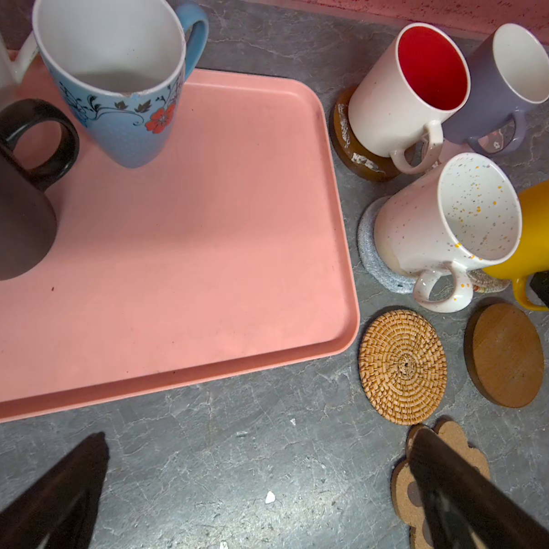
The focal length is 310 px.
Check: the paw-print coaster seen at (401, 485) lies to the left of the end effector? (Y/N)
Answer:
N
Which way in the onboard image, up or down, gets the tool pointing at the paw-print coaster seen at (401, 485)?
Answer:
down
How far ahead of your fingertips is the paw-print coaster seen at (401, 485), counting only the way the gripper faces, in m? Leave out the unit.
Answer:
0.113
